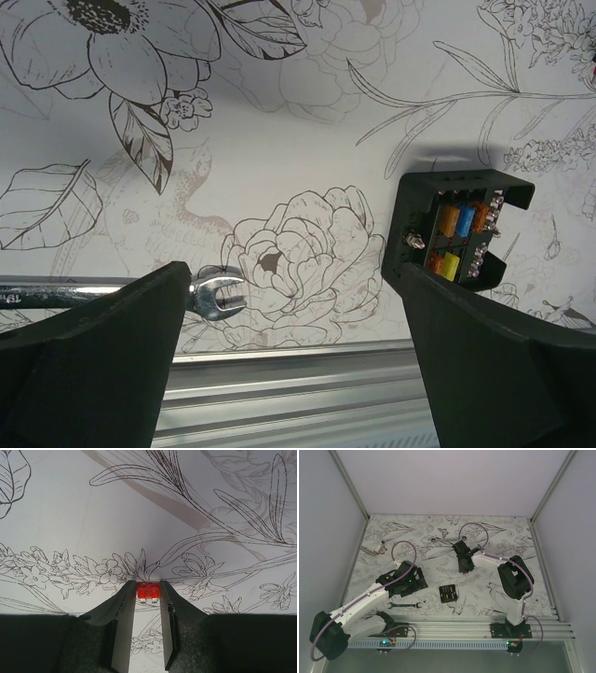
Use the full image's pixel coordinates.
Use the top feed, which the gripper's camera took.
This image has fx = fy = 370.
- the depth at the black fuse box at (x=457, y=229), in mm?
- 240 mm.
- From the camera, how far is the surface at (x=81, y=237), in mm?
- 186 mm.
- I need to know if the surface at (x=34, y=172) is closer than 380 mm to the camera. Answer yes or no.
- Yes.
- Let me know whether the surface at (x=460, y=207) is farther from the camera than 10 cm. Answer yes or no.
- Yes.
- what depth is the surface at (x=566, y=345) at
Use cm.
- 6.2 cm.
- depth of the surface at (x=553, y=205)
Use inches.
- 12.3 in.
